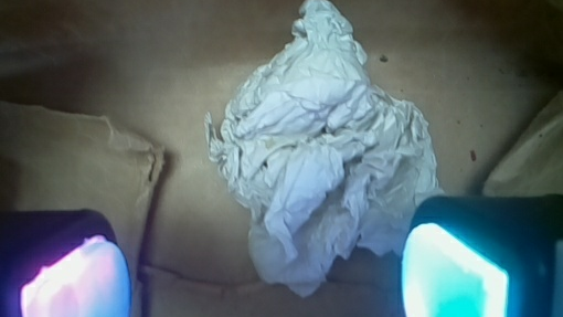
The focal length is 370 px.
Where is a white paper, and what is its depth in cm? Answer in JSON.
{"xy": [327, 157], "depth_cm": 8.3}
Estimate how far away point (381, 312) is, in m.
0.11
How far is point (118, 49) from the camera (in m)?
0.12
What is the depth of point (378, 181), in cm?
8.6
